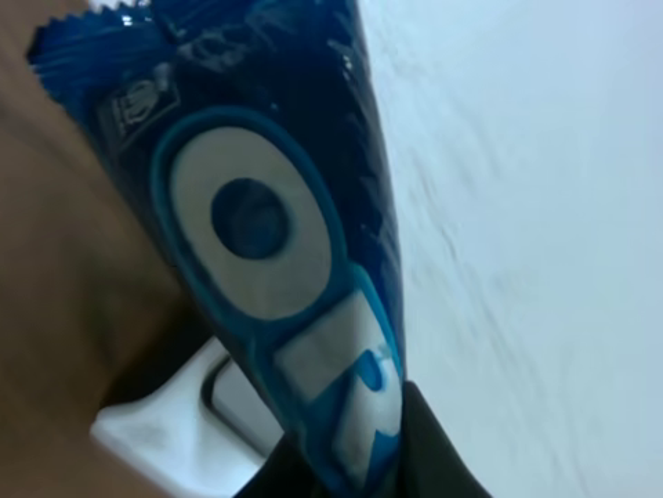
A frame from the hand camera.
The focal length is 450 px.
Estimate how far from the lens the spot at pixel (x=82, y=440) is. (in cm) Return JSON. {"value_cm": 23.1}
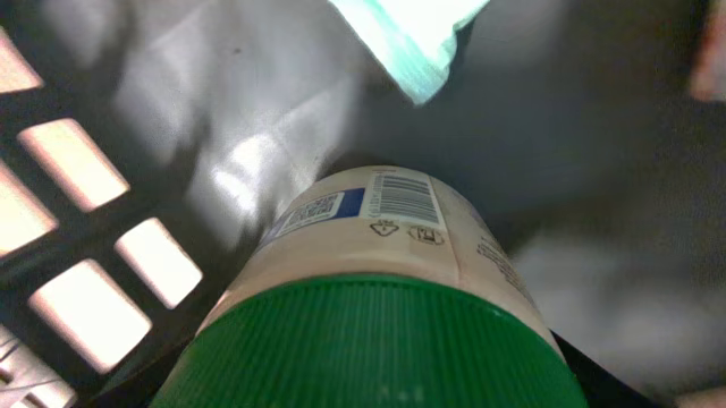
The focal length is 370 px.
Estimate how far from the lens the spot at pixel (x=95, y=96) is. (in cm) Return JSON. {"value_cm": 10.9}
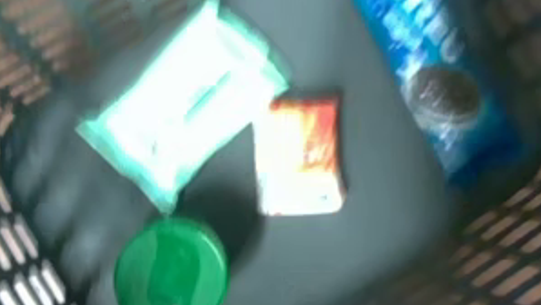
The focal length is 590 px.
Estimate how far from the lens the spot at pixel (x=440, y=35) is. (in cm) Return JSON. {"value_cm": 42.7}
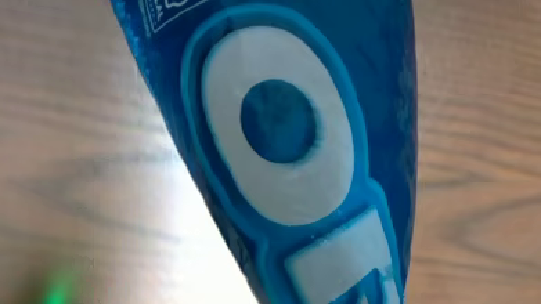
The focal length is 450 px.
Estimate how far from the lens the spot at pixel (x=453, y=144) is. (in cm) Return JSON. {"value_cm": 20.1}
